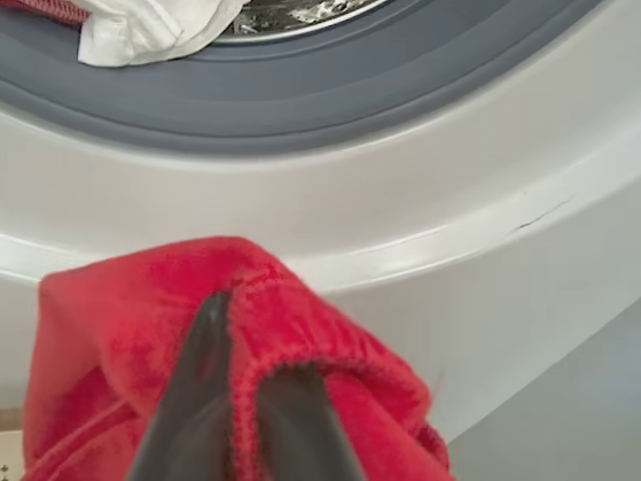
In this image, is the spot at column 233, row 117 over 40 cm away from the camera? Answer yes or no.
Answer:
No.
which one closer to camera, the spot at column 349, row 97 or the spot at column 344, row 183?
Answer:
The spot at column 349, row 97.
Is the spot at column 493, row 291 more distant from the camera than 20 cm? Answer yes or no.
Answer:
Yes.
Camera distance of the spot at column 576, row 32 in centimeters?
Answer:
Approx. 21.3 cm.
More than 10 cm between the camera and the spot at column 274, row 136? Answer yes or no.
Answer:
Yes.
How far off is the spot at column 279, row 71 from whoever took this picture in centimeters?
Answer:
Approx. 23.3 cm.
